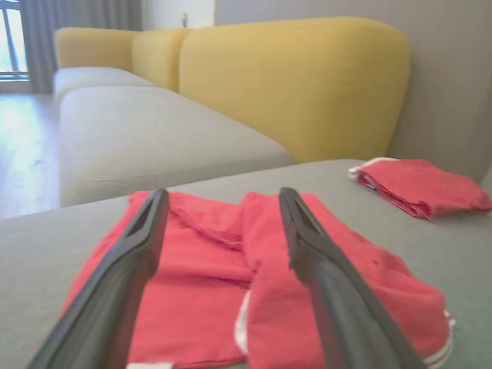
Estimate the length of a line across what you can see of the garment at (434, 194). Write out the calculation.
True size ≈ 19.2 cm
Edges: (361, 165), (481, 213)
Size in pixels = sqrt((481 - 361)^2 + (213 - 165)^2) = 129 px
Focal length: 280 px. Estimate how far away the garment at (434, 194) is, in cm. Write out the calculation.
Distance = focal length * true size / size in pixels = 280 * 19.2 / 129 = 41.7 cm
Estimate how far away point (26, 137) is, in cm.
172.2
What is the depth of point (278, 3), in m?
1.254
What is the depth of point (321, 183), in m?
0.472
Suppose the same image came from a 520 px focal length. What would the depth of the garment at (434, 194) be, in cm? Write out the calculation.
Distance = focal length * true size / size in pixels = 520 * 19.2 / 129 = 77.4 cm
